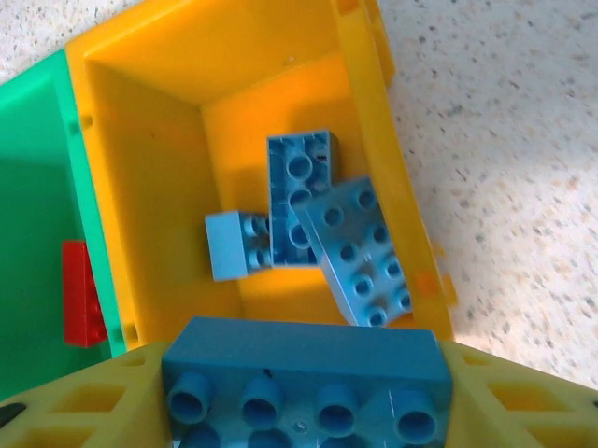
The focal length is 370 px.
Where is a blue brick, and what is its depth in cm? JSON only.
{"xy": [343, 224], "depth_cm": 14.8}
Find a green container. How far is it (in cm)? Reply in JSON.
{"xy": [44, 167], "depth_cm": 24.7}
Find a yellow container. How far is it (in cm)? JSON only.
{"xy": [185, 83], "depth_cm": 18.5}
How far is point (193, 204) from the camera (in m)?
0.191
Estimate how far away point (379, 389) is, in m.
0.070
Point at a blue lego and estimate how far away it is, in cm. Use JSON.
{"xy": [249, 383], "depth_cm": 7.2}
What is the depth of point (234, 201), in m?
0.212
